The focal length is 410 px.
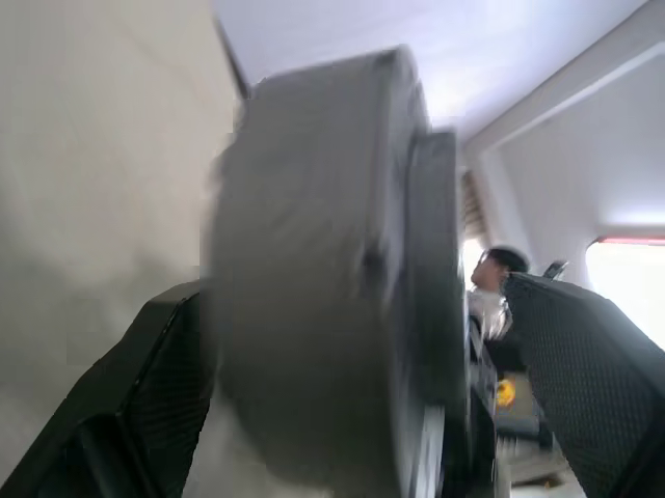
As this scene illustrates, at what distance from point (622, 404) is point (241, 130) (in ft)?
0.263

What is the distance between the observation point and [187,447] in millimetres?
72

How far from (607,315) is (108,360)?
0.276 feet

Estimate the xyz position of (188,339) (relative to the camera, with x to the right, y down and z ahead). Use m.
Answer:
(-0.026, 0.016, 0.075)

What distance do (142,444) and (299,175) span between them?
4.8cm

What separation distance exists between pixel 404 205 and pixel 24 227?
0.120m

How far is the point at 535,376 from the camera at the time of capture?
87 millimetres

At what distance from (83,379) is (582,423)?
0.276ft

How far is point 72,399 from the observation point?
2.35 inches

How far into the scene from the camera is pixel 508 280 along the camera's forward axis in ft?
0.338

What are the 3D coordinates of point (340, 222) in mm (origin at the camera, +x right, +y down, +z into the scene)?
(1, -4, 61)

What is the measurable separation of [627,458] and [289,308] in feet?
0.186

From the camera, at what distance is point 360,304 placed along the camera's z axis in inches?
2.37

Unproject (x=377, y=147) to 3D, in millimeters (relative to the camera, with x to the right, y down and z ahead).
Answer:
(7, -16, 64)

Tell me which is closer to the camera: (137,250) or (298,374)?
(298,374)

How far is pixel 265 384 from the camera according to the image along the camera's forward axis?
0.067 metres

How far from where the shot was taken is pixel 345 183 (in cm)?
6.3

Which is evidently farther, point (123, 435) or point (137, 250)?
point (137, 250)

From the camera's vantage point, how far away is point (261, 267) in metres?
0.064

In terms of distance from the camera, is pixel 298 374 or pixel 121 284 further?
pixel 121 284

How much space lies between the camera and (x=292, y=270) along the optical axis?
6.2 cm
